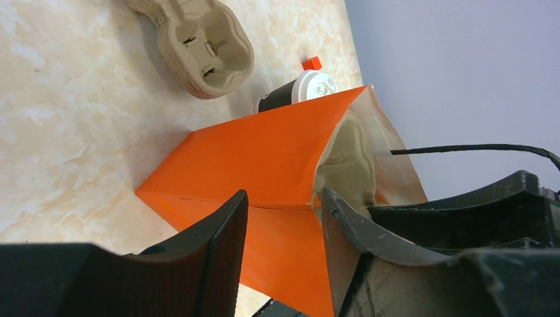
How big is the sideways gap from the hand to the orange bag at <255, 153>, and which way?
Answer: left 2.2 cm
Give me the range from the camera to the orange bag at <255, 153>.
Answer: 22.1 cm
